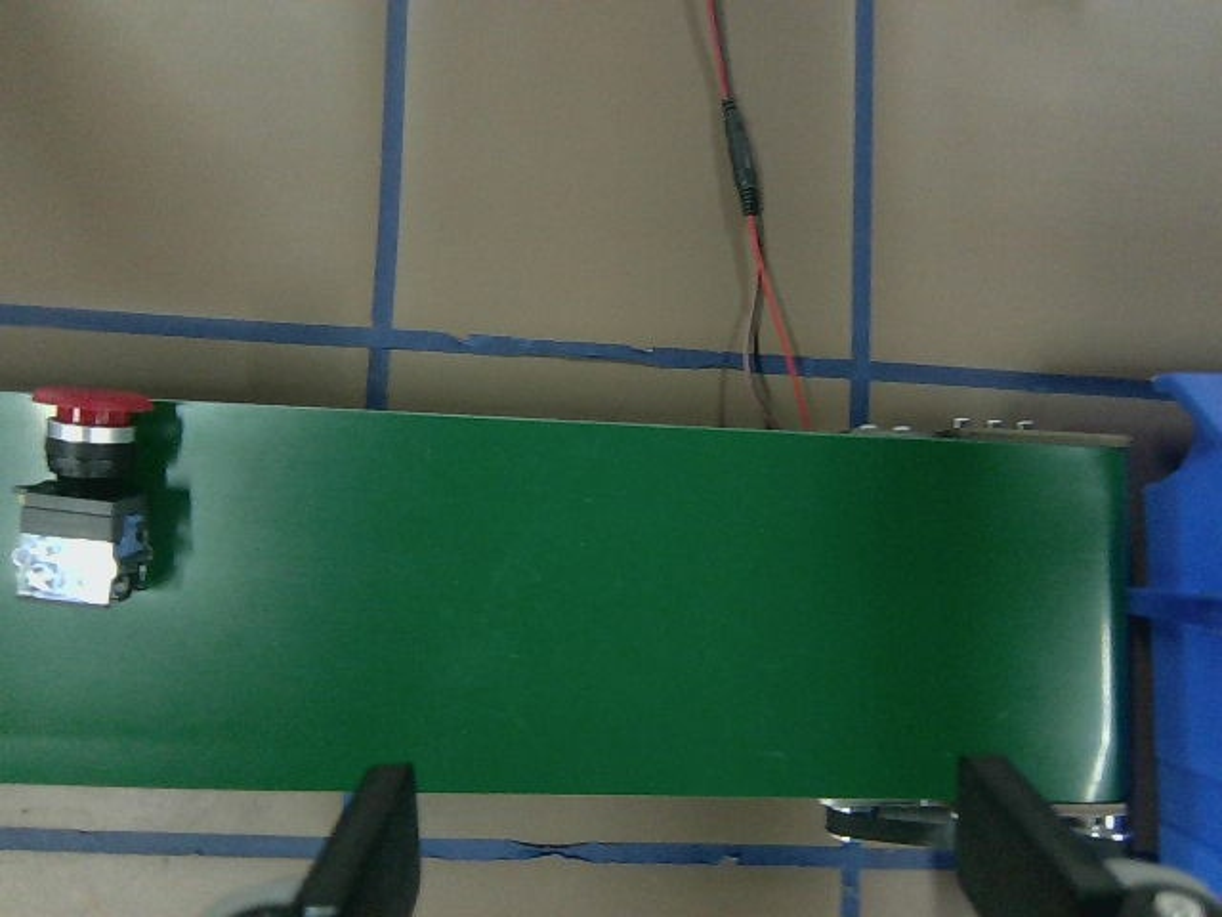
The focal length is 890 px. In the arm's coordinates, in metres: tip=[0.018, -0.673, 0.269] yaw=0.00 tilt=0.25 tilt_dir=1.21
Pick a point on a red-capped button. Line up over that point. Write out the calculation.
Red-capped button: pixel (79, 405)
Where the gripper would land: (604, 665)
Offset right in the image ≈ -0.196 m
Offset up in the image ≈ 0.104 m
Image right, in the arm's axes = (cos(yaw), sin(yaw)) = (cos(0.00), sin(0.00)) = (1.000, 0.000)
Image up, in the arm's axes = (-sin(yaw), cos(yaw)) = (0.000, 1.000)
Move = offset right × image right + offset up × image up = -0.196 × (1.000, 0.000) + 0.104 × (0.000, 1.000) = (-0.196, 0.104) m
New position = tip + move = (0.018, -0.673) + (-0.196, 0.104) = (-0.178, -0.569) m
Distance to move = √((-0.196)² + 0.104²) = 0.222 m
Lined up before moving (within 0.02 m)? 0.222 ≥ 0.02, so no
